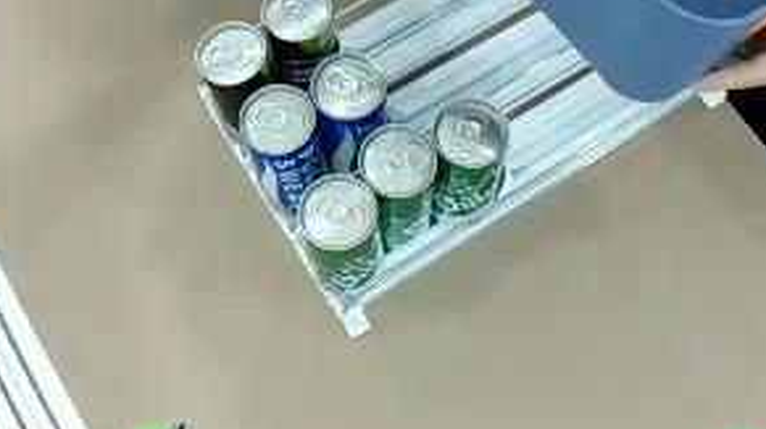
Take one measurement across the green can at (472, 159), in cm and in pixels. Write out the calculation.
Real size ≈ 4.3 cm
Edge pixels: (438, 159), (504, 159)
Apparent size = 504 - 438 = 66 px
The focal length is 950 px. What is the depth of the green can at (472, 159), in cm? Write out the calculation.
Depth = focal length × real size / apparent size = 950 × 4.3 / 66 = 61.9 cm
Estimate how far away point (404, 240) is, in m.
0.706
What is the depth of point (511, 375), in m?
0.712
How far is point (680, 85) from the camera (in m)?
0.530
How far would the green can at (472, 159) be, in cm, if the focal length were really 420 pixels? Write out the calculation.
Depth = focal length × real size / apparent size = 420 × 4.3 / 66 = 27.4 cm
